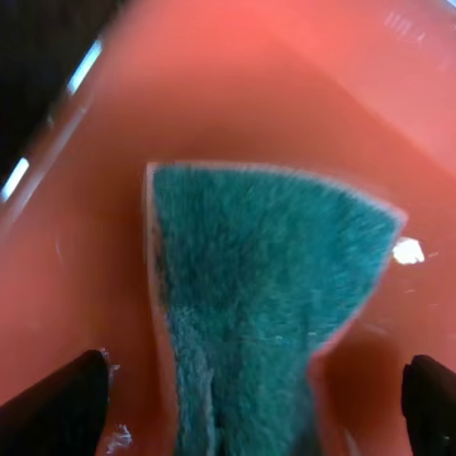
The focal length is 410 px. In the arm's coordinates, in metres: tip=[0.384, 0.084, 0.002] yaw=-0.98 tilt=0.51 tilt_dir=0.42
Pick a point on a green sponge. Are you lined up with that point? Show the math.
Green sponge: pixel (237, 278)
Spot straight below the gripper: (250, 366)
Offset right in the picture ≈ -0.005 m
Offset up in the picture ≈ 0.024 m
Picture right, in the arm's axes = (cos(yaw), sin(yaw)) = (cos(-0.98), sin(-0.98)) = (0.557, -0.830)
Picture up, in the arm's axes = (-sin(yaw), cos(yaw)) = (0.830, 0.557)
Move = offset right × picture right + offset up × picture up = -0.005 × (0.557, -0.830) + 0.024 × (0.830, 0.557) = (0.017, 0.018) m
Goal = tip + move = (0.384, 0.084) + (0.017, 0.018) = (0.401, 0.102) m
Length of the move = √(0.017² + 0.018²) = 0.025 m
Lined up (within 0.02 m)? 0.025 ≥ 0.02, so no
